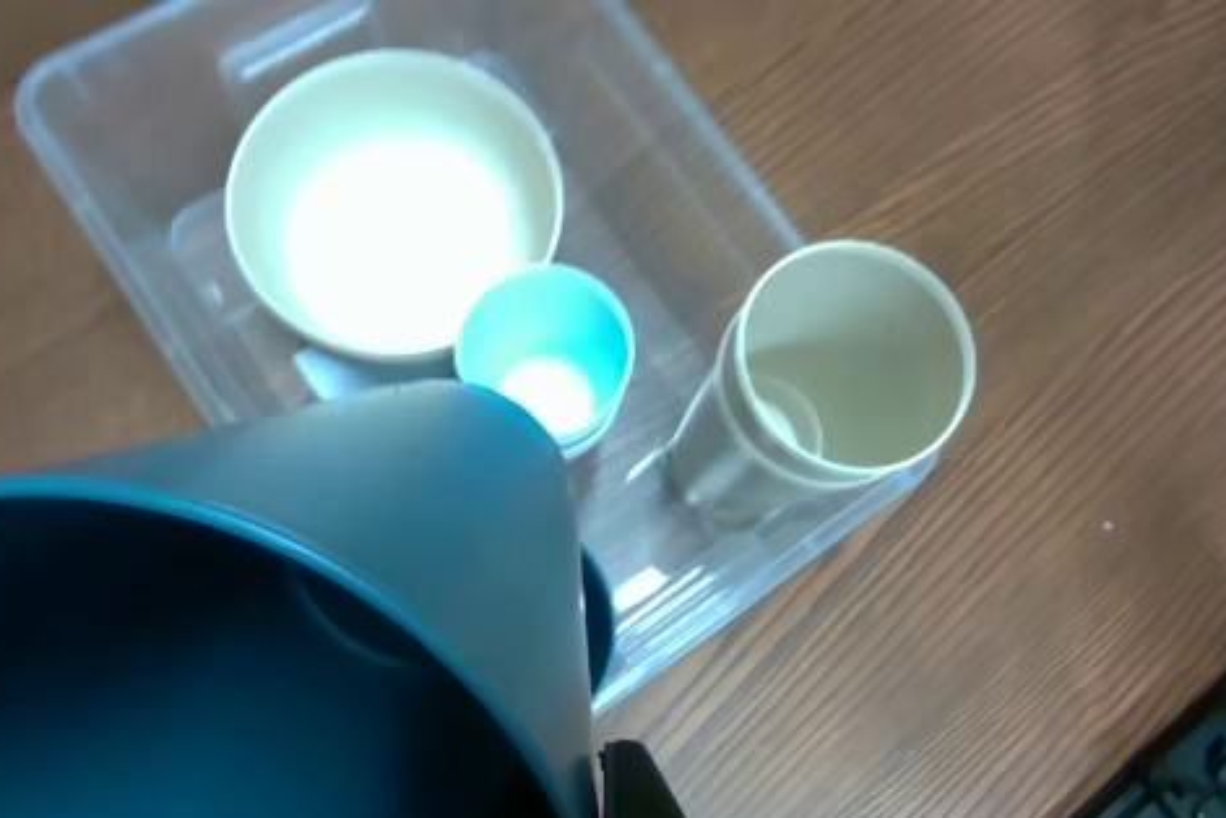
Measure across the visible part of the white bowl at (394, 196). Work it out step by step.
True span ≈ 16.9 cm
Edges: (272, 309), (506, 87)
Span in pixels = √((506 − 272)² + (309 − 87)²) = 323 px
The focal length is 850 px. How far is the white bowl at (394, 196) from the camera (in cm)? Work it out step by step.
Distance = focal length × true span / span in pixels = 850 × 16.9 / 323 = 44.5 cm
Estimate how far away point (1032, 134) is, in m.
0.579
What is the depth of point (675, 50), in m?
0.568
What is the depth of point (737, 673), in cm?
49.3
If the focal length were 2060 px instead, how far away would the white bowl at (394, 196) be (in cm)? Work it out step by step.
Distance = focal length × true span / span in pixels = 2060 × 16.9 / 323 = 107.8 cm
